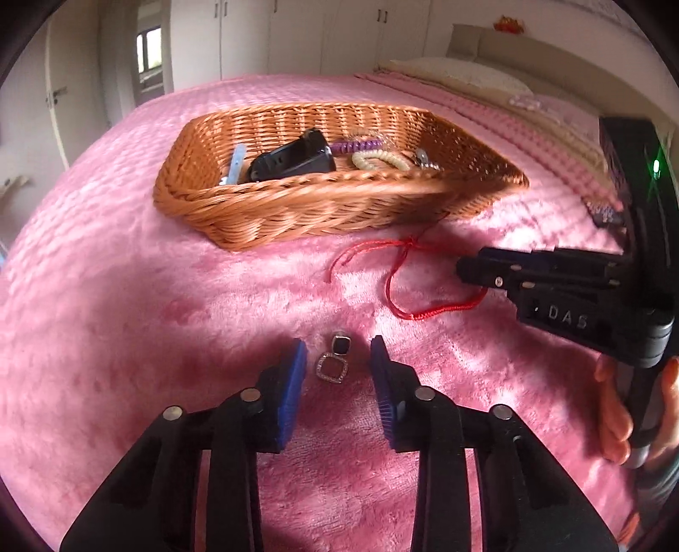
Prompt: I need to know: is the spot at <399, 163> nearer the camera than the wicker basket at <297, 212> is?
Response: No

Prompt: I need to know: is the spot at <211, 346> nearer the camera than the blue clip at <236, 164> is?
Response: Yes

Prompt: I need to know: is the spot at <439, 134> nearer the camera than the spot at <175, 334> is?
Response: No

